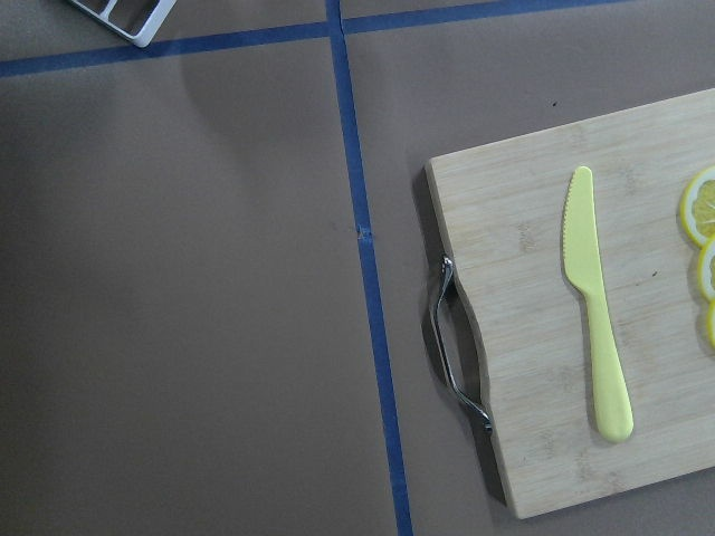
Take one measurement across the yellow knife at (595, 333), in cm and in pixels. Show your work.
True size ~ 17.0 cm
Opposite edges: (570, 179), (614, 442)
Size in pixels = sqrt((614 - 570)**2 + (442 - 179)**2) = 267 px
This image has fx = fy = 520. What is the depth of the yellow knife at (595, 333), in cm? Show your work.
Depth = focal length * true size / size in pixels = 520 * 17.0 / 267 = 33.1 cm
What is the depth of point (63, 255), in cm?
32.9
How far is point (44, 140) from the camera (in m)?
0.329
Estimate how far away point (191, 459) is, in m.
0.334
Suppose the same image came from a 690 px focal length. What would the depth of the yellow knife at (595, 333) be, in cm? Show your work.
Depth = focal length * true size / size in pixels = 690 * 17.0 / 267 = 43.9 cm
